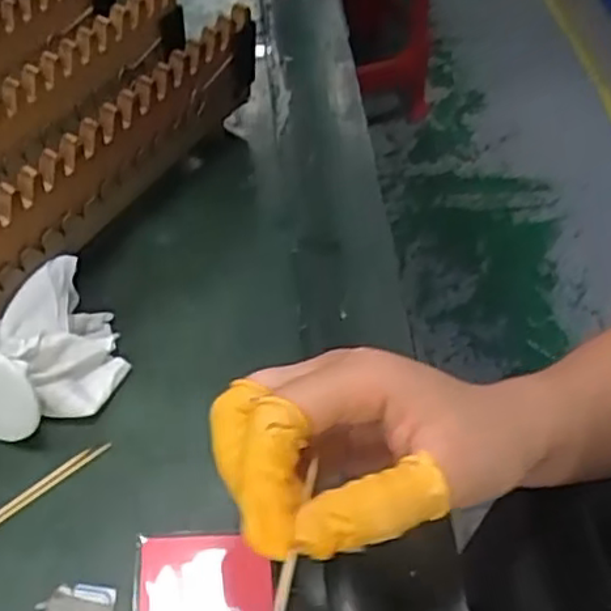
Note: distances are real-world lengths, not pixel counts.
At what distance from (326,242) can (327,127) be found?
4.21 inches

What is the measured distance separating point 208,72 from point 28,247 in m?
0.148

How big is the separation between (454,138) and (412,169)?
14.6cm

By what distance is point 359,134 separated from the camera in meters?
0.531

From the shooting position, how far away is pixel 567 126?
178.0cm

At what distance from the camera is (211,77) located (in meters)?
0.444

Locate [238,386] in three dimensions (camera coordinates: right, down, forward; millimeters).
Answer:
(-24, 29, 280)

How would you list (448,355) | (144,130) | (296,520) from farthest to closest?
(448,355), (144,130), (296,520)

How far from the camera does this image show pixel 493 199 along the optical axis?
63.28 inches

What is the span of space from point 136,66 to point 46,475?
0.257 m

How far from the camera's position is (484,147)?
1697mm

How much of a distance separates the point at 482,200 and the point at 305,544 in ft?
4.668

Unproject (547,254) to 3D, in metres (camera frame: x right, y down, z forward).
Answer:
(0.460, -0.097, 1.529)

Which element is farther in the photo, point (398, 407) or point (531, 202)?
point (531, 202)

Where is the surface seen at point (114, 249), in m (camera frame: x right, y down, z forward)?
(-0.104, -0.031, 0.420)

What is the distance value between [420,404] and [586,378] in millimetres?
152

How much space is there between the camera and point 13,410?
34.1 cm

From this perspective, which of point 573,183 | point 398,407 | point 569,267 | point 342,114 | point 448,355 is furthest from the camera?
point 573,183

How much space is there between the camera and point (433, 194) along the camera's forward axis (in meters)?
1.600

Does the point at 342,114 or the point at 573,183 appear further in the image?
the point at 573,183

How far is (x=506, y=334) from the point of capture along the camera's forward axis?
140.8cm

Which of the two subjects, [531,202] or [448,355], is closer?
[448,355]

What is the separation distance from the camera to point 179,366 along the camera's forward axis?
395mm
